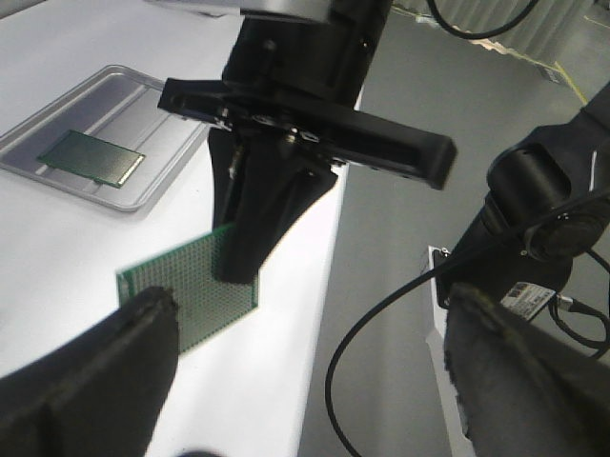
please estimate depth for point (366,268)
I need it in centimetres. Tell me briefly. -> Estimated at 142.0 cm.
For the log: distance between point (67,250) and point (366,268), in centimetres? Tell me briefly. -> Looks like 112.0 cm.
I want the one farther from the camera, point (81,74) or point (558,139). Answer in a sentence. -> That's point (81,74).
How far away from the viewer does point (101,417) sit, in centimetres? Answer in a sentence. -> I'd estimate 7.5 cm.
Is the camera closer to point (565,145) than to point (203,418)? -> No.
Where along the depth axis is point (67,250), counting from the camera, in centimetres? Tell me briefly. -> Maybe 37.4 cm.
